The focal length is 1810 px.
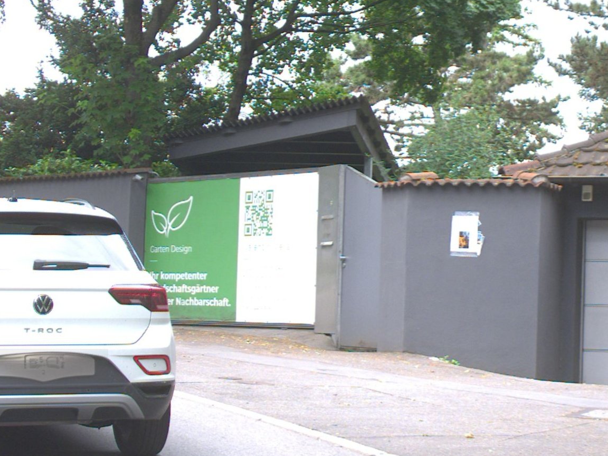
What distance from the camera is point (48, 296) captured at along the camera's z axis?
9577 mm

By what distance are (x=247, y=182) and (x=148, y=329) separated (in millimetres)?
13714

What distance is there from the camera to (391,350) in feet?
66.6

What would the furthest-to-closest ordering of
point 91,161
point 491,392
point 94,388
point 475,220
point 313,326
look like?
1. point 91,161
2. point 313,326
3. point 475,220
4. point 491,392
5. point 94,388

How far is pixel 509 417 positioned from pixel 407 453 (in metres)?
2.77

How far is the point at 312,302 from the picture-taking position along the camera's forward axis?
2229 centimetres

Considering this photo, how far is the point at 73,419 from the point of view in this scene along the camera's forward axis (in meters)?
9.58

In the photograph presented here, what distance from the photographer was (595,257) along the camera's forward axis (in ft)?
66.4

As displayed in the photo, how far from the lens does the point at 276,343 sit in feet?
68.8

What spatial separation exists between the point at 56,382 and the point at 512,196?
34.3ft

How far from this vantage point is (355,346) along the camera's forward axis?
2150cm

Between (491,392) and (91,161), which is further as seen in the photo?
(91,161)

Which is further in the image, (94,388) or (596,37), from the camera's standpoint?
(596,37)

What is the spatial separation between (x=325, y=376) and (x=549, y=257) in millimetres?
3471

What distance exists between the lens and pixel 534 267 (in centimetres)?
1922

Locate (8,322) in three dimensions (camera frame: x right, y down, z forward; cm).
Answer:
(-155, 49, 952)

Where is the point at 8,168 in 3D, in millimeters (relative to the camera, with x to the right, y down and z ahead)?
(-5151, -1037, 31694)

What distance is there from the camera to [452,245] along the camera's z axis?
1960cm

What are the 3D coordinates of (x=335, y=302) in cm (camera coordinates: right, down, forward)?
(38, 89, 2176)

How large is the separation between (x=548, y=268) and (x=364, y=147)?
21.1 ft

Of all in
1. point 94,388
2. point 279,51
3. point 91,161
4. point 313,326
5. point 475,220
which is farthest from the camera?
point 279,51

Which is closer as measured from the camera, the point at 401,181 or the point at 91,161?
the point at 401,181

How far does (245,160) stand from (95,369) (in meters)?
16.7
